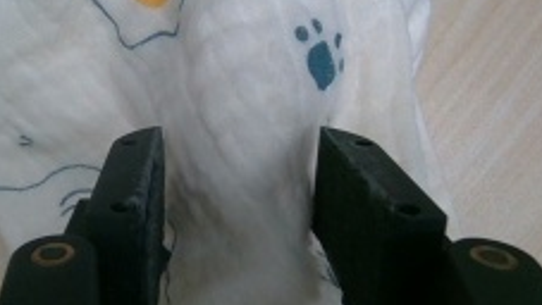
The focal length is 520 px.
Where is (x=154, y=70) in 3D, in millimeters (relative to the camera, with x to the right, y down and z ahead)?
(-26, -18, 112)

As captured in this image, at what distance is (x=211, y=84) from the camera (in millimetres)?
97

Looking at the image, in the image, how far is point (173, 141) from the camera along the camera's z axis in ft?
0.34

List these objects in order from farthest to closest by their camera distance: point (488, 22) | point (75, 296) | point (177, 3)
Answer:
point (488, 22) > point (177, 3) > point (75, 296)

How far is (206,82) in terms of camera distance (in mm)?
97

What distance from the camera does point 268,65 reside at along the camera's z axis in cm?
9.8

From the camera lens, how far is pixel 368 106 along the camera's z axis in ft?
0.41

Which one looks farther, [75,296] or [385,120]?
[385,120]

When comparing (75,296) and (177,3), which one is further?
(177,3)

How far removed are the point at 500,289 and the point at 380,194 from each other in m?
0.02

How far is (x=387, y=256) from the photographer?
0.245 ft

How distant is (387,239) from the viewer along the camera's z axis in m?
0.07

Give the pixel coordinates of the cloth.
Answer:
(251, 32)

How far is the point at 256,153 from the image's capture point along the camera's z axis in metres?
0.10

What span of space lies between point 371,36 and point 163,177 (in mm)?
57

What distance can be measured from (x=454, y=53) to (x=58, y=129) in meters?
0.12

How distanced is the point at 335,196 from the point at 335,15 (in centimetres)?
3.9

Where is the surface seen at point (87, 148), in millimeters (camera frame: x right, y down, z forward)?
(-42, -1, 114)
